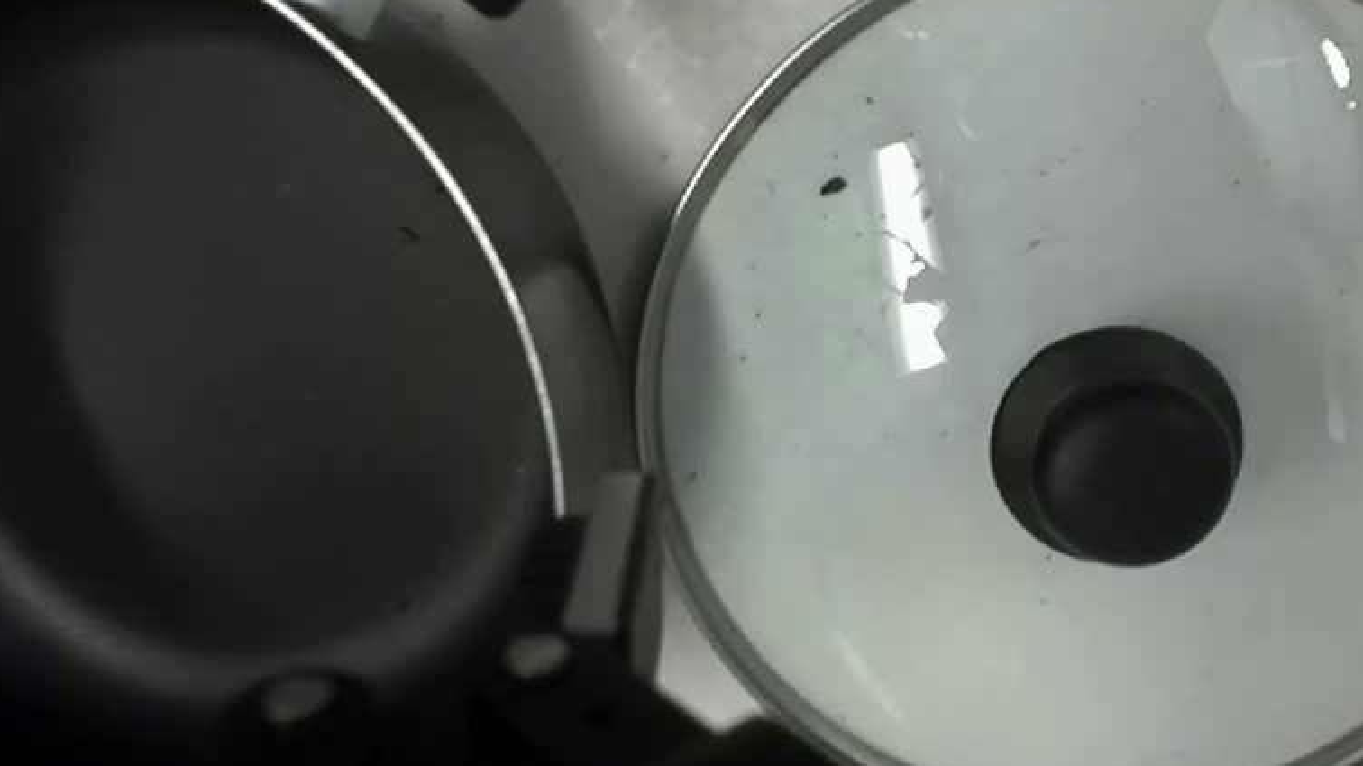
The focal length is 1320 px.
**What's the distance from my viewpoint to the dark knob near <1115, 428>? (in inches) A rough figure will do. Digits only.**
12

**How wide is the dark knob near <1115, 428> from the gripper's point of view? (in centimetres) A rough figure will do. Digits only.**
6

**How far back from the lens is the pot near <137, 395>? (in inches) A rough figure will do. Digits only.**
15

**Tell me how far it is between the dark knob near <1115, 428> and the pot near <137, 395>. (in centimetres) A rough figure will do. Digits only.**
28

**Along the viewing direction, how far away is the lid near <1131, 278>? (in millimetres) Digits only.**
348

